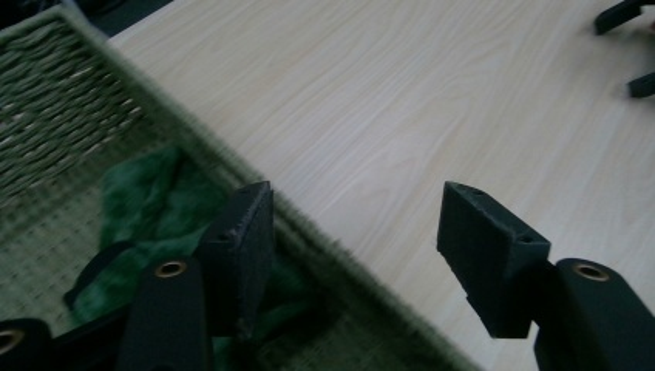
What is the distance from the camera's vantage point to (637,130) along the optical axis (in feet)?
1.025

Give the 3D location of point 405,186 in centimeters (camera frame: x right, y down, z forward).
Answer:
(6.6, 0.0, 28.7)

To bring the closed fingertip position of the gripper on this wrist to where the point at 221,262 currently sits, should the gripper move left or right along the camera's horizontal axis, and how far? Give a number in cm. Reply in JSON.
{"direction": "left", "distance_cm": 3.2}

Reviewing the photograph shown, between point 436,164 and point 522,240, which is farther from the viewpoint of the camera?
point 436,164

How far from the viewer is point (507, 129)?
12.40 inches

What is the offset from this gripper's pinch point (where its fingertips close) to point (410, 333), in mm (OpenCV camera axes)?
(24, 52, 22)

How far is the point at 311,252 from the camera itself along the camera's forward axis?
0.538 ft

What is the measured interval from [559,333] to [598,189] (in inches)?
11.36

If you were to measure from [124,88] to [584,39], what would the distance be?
1.567 ft

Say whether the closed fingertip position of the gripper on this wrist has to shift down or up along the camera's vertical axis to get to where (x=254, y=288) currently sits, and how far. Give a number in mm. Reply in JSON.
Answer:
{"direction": "down", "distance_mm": 18}

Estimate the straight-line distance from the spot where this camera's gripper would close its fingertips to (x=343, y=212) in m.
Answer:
0.163

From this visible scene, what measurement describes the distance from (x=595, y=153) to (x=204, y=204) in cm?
34.3

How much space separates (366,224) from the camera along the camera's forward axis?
0.887ft

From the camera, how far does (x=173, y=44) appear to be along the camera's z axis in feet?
1.245

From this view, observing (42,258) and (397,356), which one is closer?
(397,356)

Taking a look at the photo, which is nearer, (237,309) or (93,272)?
(237,309)

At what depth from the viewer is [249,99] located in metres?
0.337

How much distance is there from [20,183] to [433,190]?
13.35 inches

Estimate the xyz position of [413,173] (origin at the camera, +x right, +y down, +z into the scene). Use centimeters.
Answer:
(7.5, -1.0, 29.3)

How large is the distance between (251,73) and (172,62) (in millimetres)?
91

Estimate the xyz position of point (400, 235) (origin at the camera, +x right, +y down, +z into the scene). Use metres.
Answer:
(0.058, 0.040, 0.266)

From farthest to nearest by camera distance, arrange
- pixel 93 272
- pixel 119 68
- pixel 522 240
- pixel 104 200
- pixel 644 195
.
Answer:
1. pixel 644 195
2. pixel 104 200
3. pixel 119 68
4. pixel 93 272
5. pixel 522 240

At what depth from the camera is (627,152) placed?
0.300 metres

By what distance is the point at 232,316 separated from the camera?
0.244ft

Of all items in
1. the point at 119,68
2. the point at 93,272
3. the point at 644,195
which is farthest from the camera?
the point at 644,195

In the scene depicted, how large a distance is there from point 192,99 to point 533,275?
1.113 ft

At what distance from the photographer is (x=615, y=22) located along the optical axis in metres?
0.362
